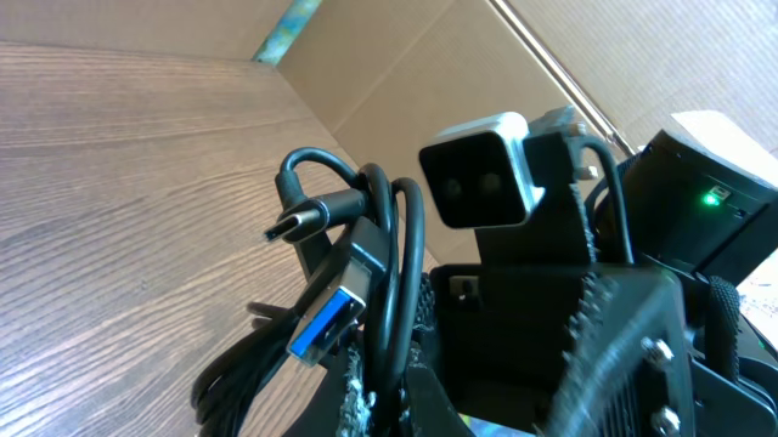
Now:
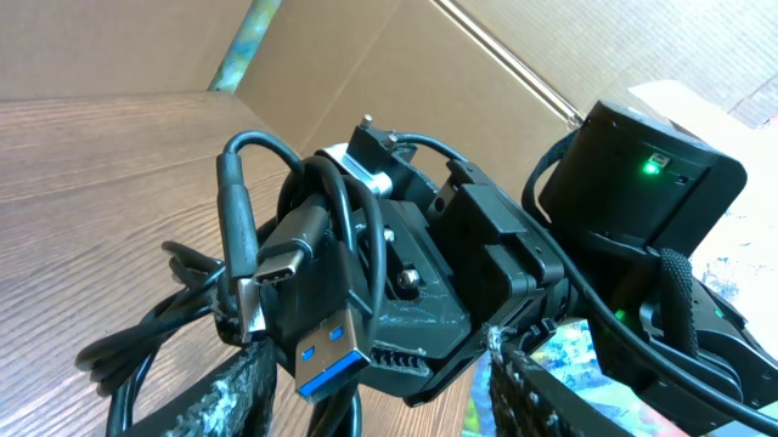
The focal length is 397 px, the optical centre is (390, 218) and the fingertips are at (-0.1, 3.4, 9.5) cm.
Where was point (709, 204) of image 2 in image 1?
[762, 238]
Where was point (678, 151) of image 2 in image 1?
[740, 186]
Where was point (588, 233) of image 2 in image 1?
[642, 255]
